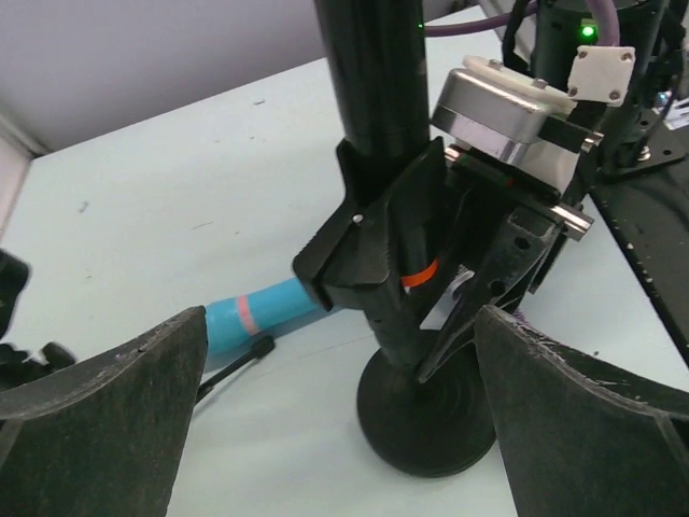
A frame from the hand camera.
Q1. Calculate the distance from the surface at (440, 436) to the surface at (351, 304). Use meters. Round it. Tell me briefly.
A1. It comes to 0.20 meters.

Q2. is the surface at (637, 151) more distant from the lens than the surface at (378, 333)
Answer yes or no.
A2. yes

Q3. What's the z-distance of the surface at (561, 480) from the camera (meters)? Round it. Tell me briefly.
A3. Roughly 0.09 meters.

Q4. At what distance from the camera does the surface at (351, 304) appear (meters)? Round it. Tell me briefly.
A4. The surface at (351, 304) sits about 0.18 meters away.

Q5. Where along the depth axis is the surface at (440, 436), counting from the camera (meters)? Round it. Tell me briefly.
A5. About 0.33 meters from the camera.

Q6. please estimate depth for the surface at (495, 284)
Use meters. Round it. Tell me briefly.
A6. 0.24 meters from the camera.

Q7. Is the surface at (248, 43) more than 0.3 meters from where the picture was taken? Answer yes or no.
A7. yes

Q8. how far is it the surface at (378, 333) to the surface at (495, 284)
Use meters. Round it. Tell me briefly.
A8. I get 0.07 meters.

